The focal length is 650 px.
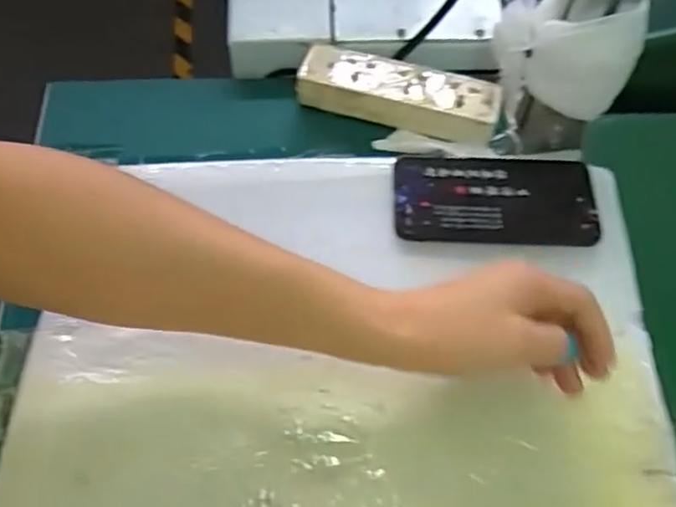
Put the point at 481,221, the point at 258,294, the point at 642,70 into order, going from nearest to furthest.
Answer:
the point at 258,294 < the point at 481,221 < the point at 642,70

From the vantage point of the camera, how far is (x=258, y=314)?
1.191 ft

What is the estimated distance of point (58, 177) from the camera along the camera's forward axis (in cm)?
32.5

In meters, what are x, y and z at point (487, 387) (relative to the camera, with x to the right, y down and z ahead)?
(0.098, 0.088, 0.424)

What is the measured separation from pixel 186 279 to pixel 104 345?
0.407ft

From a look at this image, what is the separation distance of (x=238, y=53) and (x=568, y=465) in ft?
1.401

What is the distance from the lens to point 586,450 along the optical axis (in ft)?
1.340

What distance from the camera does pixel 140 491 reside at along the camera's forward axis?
0.387 m

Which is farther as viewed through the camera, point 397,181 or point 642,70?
point 642,70

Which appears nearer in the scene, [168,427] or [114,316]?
[114,316]

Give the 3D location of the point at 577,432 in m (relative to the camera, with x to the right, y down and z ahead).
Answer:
(0.153, 0.115, 0.414)

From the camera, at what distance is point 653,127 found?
24.96 inches

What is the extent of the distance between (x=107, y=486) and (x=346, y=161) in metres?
0.289

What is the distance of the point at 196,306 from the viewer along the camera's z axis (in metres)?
0.360

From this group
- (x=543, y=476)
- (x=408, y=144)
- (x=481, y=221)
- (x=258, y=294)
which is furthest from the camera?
(x=408, y=144)

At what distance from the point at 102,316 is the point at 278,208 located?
18.0cm

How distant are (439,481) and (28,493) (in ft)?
0.798

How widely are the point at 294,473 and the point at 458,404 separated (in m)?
0.113

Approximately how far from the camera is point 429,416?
0.415 metres

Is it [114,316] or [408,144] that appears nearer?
[114,316]

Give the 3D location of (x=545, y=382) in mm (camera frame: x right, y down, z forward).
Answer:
(136, 85, 426)

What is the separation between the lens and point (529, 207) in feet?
1.619

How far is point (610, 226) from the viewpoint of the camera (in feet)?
1.607
